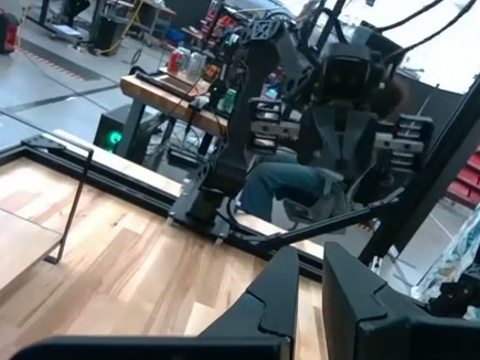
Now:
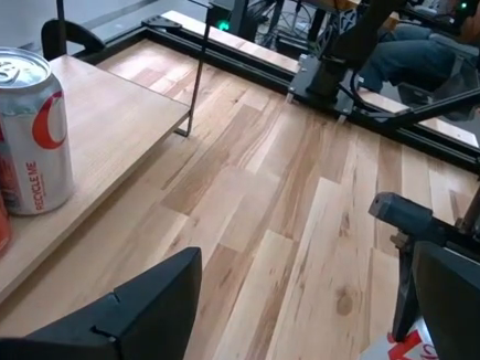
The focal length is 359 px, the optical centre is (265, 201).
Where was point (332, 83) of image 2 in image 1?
[210, 209]
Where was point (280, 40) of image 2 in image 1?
[172, 152]
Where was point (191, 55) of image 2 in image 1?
[72, 176]
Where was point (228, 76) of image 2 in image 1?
[110, 198]
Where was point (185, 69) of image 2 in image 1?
[64, 190]
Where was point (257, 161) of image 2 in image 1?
[131, 288]
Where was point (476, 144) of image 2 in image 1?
hidden
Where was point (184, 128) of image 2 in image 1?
[54, 255]
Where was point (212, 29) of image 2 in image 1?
[97, 151]
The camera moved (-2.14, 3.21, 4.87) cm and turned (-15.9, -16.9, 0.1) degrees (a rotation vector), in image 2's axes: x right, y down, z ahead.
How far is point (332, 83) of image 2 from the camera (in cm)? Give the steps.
In image 1: (210, 209)
Lens distortion: small
Without the rotation = (210, 209) rotated by (15.9, 16.9, -0.1) degrees = (317, 107)
Parallax in y = 107 − 83 = 24 px
Pixels from centre = 107 − 201 = -94 px
Depth = (focal length × move down − pixels from centre × move ahead) ÷ parallax = (359 × 3.21 − (-94) × 4.87) ÷ 24 = (1152.39 − (-457.78)) ÷ 24 = 1610.17 ÷ 24 = 67.1 cm
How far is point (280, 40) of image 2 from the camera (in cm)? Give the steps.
In image 1: (172, 152)
Lens distortion: small
Without the rotation = (172, 152) rotated by (15.9, 16.9, -0.1) degrees = (277, 47)
Parallax in y = 47 − 40 = 7 px, too small to triangulate
Depth by eye ≈ 262.4 cm
